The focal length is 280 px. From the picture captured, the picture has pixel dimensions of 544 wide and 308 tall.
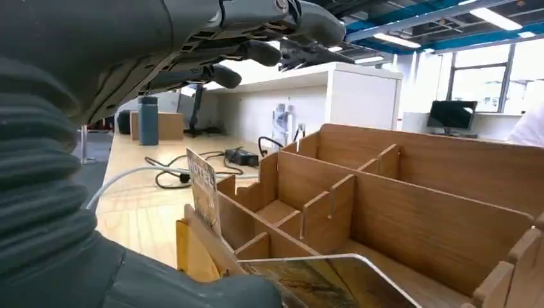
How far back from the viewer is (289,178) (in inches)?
10.40

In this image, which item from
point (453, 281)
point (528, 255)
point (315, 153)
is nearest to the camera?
point (528, 255)

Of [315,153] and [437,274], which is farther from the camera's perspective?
[315,153]

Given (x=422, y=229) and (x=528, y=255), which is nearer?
(x=528, y=255)

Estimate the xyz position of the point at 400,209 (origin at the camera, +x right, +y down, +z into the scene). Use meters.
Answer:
(0.078, 0.032, 0.176)

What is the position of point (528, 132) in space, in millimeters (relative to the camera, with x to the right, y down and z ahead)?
(563, -60, 615)

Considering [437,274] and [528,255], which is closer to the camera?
[528,255]

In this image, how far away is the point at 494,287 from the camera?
0.09 meters

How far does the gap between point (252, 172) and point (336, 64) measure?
0.31 m

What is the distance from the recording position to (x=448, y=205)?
15.3 centimetres

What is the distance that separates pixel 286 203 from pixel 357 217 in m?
0.09

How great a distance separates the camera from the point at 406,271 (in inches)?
6.77

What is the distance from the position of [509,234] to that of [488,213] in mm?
12

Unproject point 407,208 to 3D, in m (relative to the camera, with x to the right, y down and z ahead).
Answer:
(0.081, 0.031, 0.172)

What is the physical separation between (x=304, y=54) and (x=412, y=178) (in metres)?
0.51

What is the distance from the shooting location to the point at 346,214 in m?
0.20

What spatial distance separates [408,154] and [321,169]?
71 millimetres

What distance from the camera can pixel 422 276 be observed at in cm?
16.7

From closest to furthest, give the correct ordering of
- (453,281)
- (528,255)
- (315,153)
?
(528,255), (453,281), (315,153)

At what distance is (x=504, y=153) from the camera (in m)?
0.17

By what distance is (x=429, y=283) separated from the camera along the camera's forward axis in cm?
16.1

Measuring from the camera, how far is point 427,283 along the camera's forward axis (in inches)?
6.36
